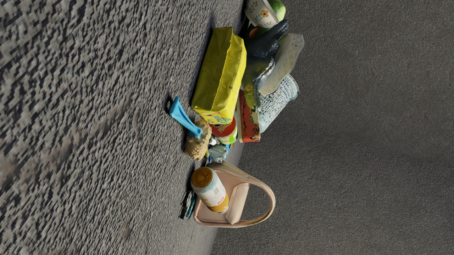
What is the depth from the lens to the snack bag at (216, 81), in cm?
68.1
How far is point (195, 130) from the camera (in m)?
0.54
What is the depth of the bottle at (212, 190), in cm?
84.4
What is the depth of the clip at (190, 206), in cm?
86.5
